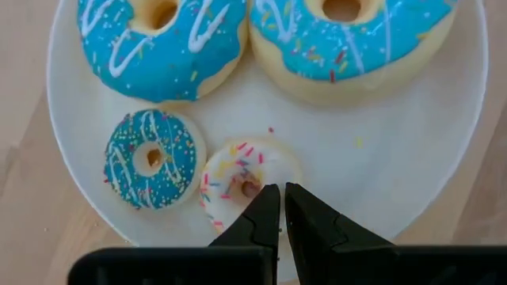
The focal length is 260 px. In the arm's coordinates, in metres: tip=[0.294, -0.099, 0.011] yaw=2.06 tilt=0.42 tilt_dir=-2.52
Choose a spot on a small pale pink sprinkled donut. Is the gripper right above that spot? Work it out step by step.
Small pale pink sprinkled donut: at (246, 171)
Where the gripper would land: (278, 187)
Error right in the image: about -0.014 m
Error up in the image: about 0.008 m
Image right, in the arm's axes = (cos(yaw), sin(yaw)) = (cos(2.06), sin(2.06)) = (-0.470, 0.883)
Image up, in the arm's axes = (-sin(yaw), cos(yaw)) = (-0.883, -0.470)
Move = error right * image right + error up * image up = -0.014 * (-0.470, 0.883) + 0.008 * (-0.883, -0.470) = (0.000, -0.016) m
New position = tip + move = (0.294, -0.099) + (0.000, -0.016) = (0.294, -0.115) m
Distance to move = sqrt(0.000^2 + (-0.016)^2) = 0.016 m
Lined up (within 0.02 m)? 0.016 < 0.02, so yes
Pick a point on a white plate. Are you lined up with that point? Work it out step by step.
White plate: at (380, 135)
Where the gripper would land: (278, 187)
Error right in the image: about 0.045 m
Error up in the image: about 0.023 m
Image right, in the arm's axes = (cos(yaw), sin(yaw)) = (cos(2.06), sin(2.06)) = (-0.470, 0.883)
Image up, in the arm's axes = (-sin(yaw), cos(yaw)) = (-0.883, -0.470)
Move = error right * image right + error up * image up = 0.045 * (-0.470, 0.883) + 0.023 * (-0.883, -0.470) = (-0.041, 0.029) m
New position = tip + move = (0.294, -0.099) + (-0.041, 0.029) = (0.253, -0.070) m
Distance to move = sqrt((-0.041)^2 + 0.029^2) = 0.050 m
Lined up (within 0.02 m)? 0.050 >= 0.02, so no
